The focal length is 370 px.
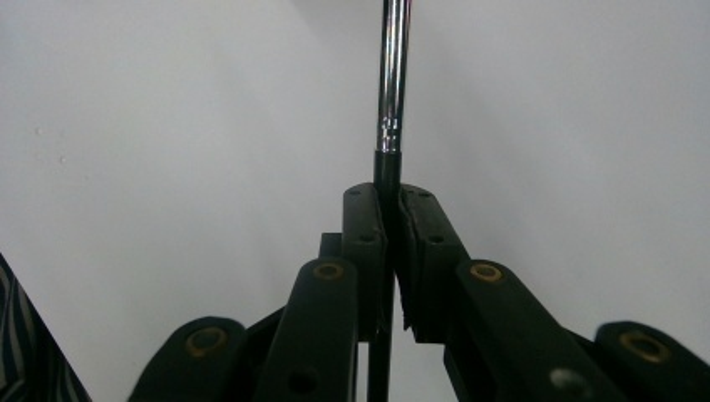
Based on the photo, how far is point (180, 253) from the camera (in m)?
0.201

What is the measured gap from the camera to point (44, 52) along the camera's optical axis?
8.23 inches

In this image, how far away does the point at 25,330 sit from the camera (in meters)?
0.202

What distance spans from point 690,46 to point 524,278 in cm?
15.8

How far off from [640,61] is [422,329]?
21.5 cm

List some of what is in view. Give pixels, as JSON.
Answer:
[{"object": "chrome barrel", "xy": [392, 76]}]

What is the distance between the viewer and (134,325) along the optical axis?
0.199m

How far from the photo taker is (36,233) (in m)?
0.203

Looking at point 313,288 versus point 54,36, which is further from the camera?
point 54,36

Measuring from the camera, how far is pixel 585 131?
7.83 inches

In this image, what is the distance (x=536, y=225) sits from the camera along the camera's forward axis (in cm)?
19.7

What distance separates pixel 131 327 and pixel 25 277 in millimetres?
66

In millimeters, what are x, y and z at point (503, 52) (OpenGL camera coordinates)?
(83, 83, -202)

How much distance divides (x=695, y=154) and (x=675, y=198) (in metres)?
0.026

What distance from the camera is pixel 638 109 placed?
0.652 feet

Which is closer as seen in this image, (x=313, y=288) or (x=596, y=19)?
(x=313, y=288)

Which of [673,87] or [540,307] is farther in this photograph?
[673,87]

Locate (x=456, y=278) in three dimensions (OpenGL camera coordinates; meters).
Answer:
(0.020, -0.015, -0.071)
